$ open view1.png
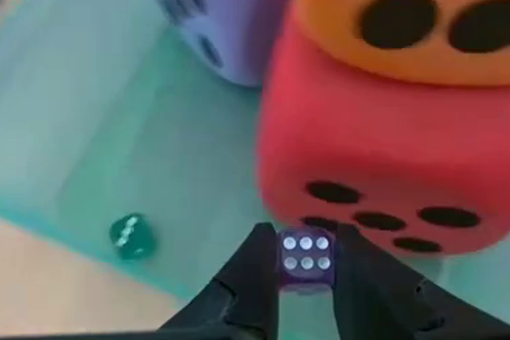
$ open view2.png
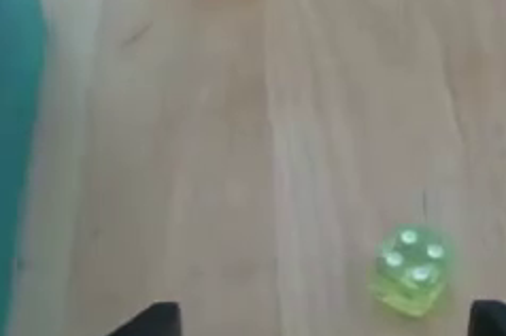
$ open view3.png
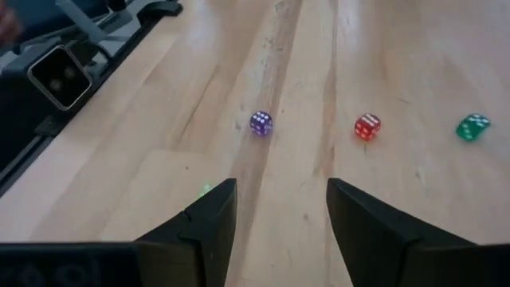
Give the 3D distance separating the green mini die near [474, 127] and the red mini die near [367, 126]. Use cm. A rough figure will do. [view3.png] Around 7 centimeters
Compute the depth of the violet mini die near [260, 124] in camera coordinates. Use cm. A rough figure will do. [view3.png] Around 20 centimeters
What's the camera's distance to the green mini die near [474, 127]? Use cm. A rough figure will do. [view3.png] Around 18 centimeters
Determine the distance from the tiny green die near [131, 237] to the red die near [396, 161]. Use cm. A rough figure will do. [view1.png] Around 12 centimeters
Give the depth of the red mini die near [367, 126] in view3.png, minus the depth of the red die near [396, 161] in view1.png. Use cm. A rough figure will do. 8 centimeters
